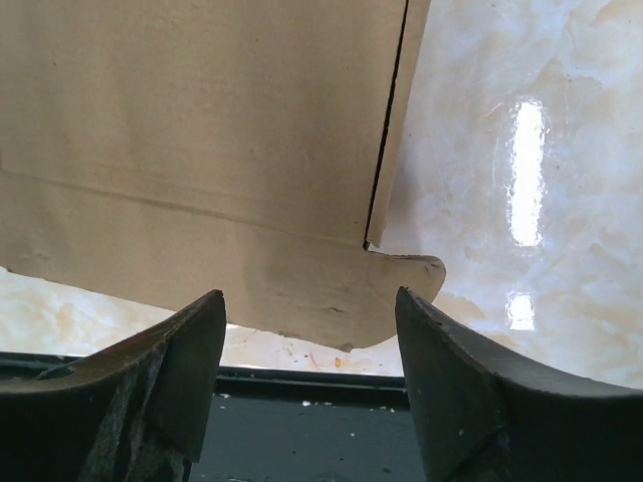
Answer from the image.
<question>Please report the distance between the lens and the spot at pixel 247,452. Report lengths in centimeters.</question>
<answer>25.8 cm.</answer>
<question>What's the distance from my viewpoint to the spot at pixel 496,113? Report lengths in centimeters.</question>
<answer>17.7 cm.</answer>
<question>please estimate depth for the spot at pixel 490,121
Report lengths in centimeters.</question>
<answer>17.8 cm.</answer>
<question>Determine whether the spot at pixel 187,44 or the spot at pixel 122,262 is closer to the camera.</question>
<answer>The spot at pixel 187,44.</answer>
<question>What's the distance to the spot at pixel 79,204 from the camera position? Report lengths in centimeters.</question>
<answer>17.6 cm.</answer>
